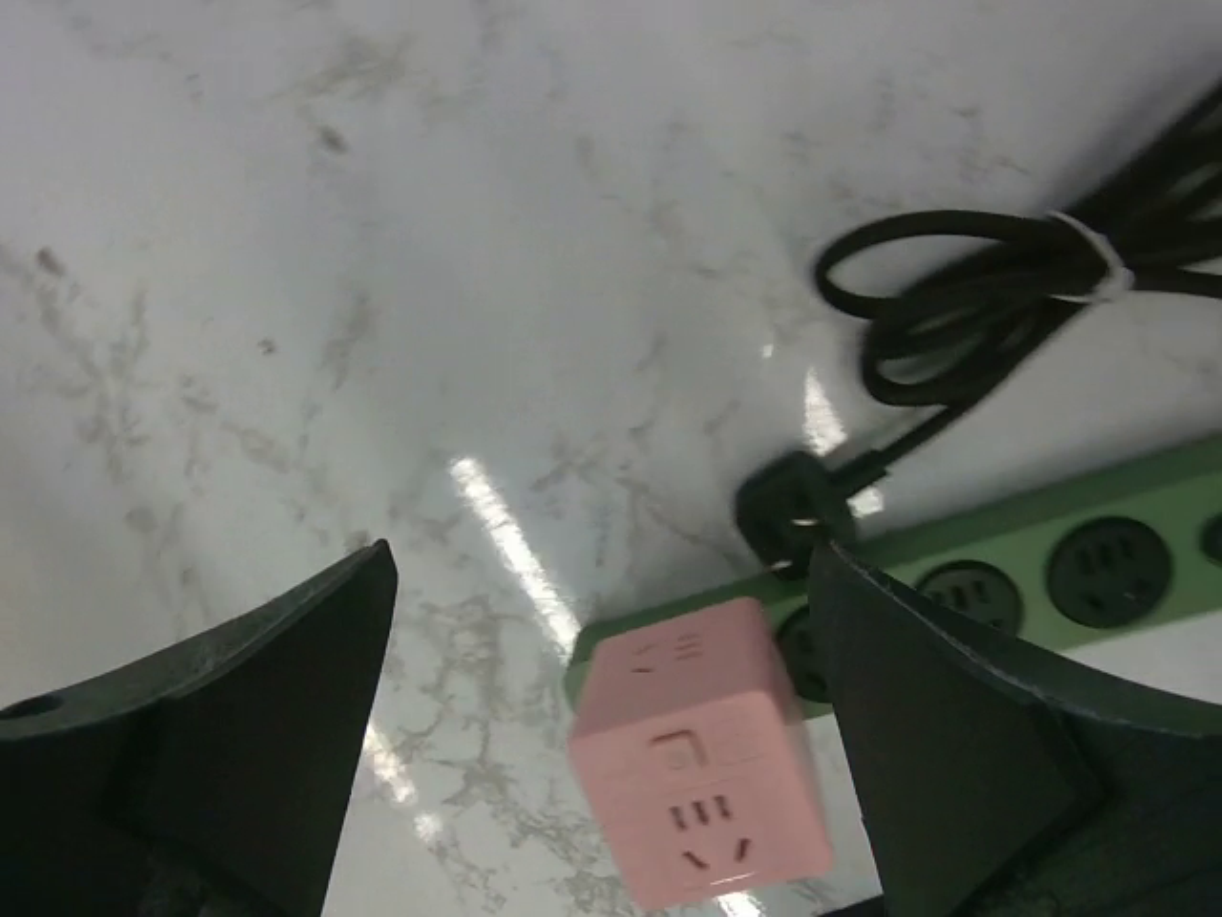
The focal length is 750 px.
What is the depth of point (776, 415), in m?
0.266
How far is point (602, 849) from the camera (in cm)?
31.3
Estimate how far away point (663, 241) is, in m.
0.258
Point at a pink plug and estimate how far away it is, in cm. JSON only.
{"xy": [690, 753], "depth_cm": 19.7}
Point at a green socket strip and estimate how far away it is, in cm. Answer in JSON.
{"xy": [1169, 491], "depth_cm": 22.5}
